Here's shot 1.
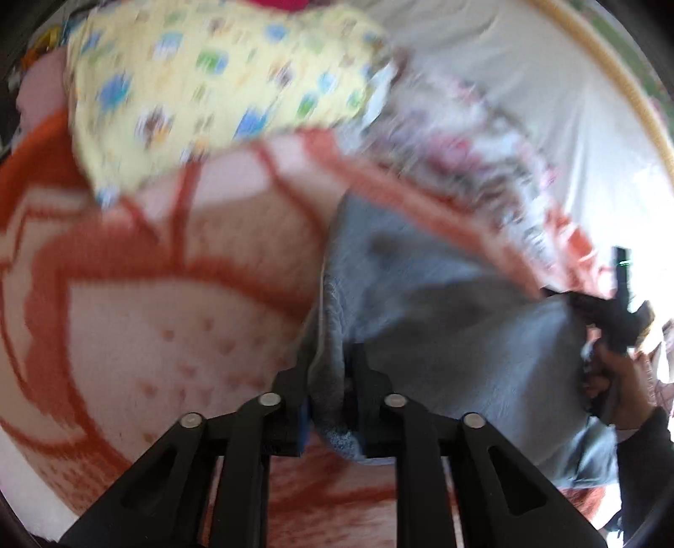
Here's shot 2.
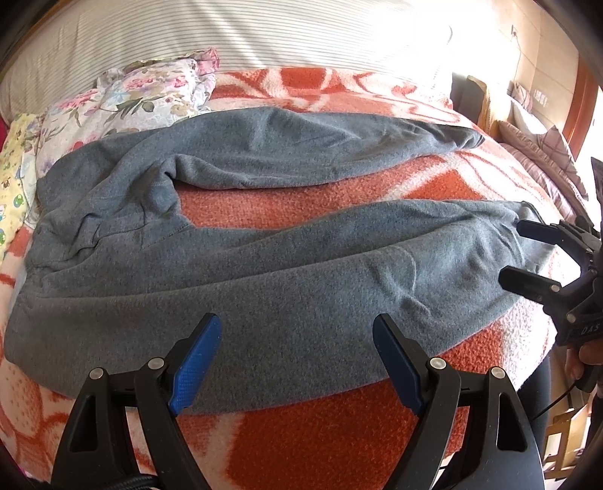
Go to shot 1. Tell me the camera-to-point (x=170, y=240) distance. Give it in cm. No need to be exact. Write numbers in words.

Seventeen centimetres

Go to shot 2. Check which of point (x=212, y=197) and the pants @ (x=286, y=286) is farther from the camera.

Point (x=212, y=197)

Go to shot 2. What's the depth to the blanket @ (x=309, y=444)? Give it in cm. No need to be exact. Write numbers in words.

Twelve centimetres

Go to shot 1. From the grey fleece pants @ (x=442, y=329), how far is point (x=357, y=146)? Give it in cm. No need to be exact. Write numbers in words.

Twenty-six centimetres

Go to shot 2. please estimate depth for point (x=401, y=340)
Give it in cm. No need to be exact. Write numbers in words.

Eight centimetres

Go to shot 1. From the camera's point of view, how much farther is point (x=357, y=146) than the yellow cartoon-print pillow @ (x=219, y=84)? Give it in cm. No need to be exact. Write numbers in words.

Sixteen centimetres

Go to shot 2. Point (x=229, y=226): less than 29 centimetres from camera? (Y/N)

Y

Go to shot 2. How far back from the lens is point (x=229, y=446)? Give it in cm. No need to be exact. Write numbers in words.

Twelve centimetres

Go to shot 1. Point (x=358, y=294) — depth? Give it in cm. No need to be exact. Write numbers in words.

Sixteen centimetres

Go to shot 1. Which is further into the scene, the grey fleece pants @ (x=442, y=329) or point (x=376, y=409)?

The grey fleece pants @ (x=442, y=329)

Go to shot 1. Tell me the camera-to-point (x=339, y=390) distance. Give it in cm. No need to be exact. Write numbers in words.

Ten centimetres

